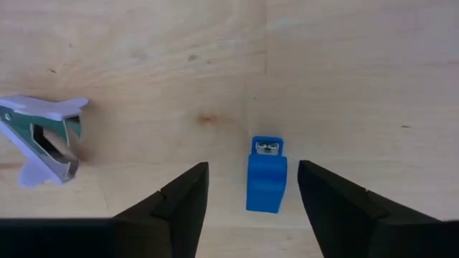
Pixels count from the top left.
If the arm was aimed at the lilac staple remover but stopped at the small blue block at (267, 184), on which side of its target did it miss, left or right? right
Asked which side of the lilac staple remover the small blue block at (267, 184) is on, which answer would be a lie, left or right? left
